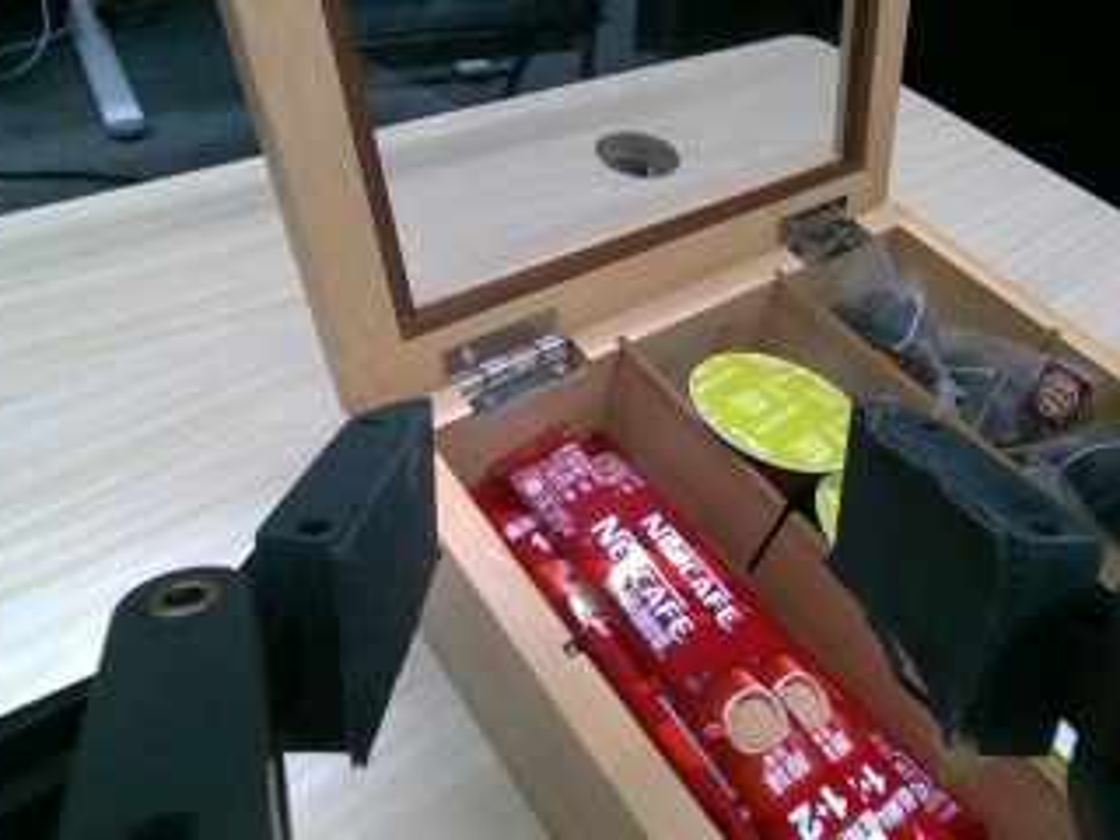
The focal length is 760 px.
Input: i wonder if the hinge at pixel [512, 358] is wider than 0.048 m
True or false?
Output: False.
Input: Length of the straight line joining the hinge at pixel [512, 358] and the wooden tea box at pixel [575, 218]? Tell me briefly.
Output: Looks like 0.047 m.
